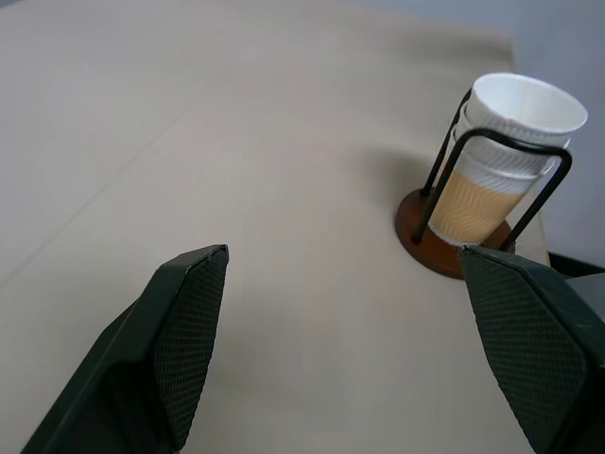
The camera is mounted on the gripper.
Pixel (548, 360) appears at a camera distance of 6.6 cm.
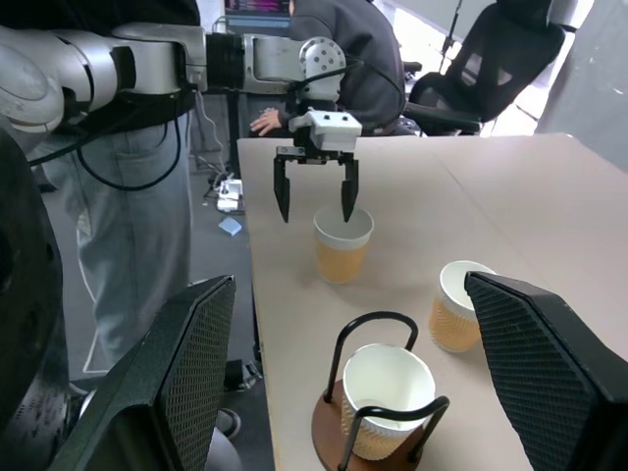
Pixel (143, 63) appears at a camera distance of 37.4 cm.
